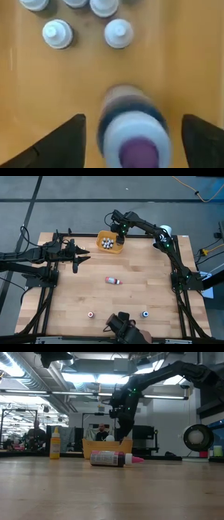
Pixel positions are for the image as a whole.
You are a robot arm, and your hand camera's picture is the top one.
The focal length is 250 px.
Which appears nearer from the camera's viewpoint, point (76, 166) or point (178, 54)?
point (76, 166)

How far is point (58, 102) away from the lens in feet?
0.618

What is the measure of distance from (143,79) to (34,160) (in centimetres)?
13.0

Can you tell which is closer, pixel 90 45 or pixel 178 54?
pixel 178 54

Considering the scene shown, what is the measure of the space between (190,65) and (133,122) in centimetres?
6.8

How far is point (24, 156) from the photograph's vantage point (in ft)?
0.220

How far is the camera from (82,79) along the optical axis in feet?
0.612

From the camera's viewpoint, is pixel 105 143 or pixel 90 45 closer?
pixel 105 143

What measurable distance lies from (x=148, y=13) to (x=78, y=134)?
0.120 m

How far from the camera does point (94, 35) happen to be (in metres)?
0.184

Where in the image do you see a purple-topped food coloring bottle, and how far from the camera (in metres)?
(133,140), 0.091 metres

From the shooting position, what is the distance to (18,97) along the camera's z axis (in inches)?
7.41

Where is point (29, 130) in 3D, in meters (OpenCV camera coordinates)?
(-0.063, 0.036, 0.189)

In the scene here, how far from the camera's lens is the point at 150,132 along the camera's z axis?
0.094m

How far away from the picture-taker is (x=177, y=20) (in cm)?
16.5

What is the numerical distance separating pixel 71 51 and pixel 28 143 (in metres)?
0.074

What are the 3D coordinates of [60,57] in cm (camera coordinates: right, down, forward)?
(-3.8, -2.0, 18.5)

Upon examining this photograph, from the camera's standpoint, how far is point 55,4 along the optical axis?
18.0cm
